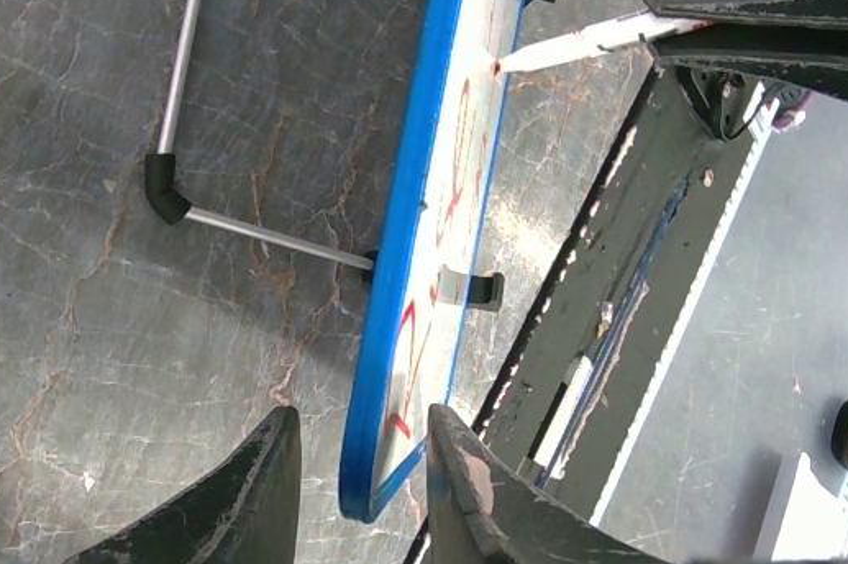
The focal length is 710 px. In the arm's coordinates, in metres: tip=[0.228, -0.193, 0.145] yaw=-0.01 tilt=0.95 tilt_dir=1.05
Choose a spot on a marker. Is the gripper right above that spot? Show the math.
Marker: at (583, 45)
Going straight down, the gripper lands at: (362, 422)
Offset right in the image ~ 0.107 m
Offset up in the image ~ 0.102 m
Image right, in the arm's axes = (cos(yaw), sin(yaw)) = (cos(-0.01), sin(-0.01)) = (1.000, -0.010)
Image up, in the arm's axes = (-sin(yaw), cos(yaw)) = (0.010, 1.000)
Move = offset right * image right + offset up * image up = 0.107 * (1.000, -0.010) + 0.102 * (0.010, 1.000) = (0.108, 0.101) m
Goal = tip + move = (0.228, -0.193) + (0.108, 0.101) = (0.336, -0.092) m
Distance to move = sqrt(0.108**2 + 0.101**2) = 0.148 m
Lined up (within 0.02 m)? 0.148 >= 0.02, so no
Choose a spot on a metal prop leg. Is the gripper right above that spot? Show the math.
Metal prop leg: at (177, 86)
Going straight down, the gripper lands at: (362, 422)
Offset right in the image ~ 0.010 m, ignoring height (the point only appears left of the landing spot because of the viewpoint)
Offset up in the image ~ 0.098 m
Image right, in the arm's axes = (cos(yaw), sin(yaw)) = (cos(-0.01), sin(-0.01)) = (1.000, -0.010)
Image up, in the arm's axes = (-sin(yaw), cos(yaw)) = (0.010, 1.000)
Move = offset right * image right + offset up * image up = 0.010 * (1.000, -0.010) + 0.098 * (0.010, 1.000) = (0.011, 0.098) m
Goal = tip + move = (0.228, -0.193) + (0.011, 0.098) = (0.239, -0.095) m
Distance to move = sqrt(0.011**2 + 0.098**2) = 0.099 m
Lined up (within 0.02 m)? 0.099 >= 0.02, so no
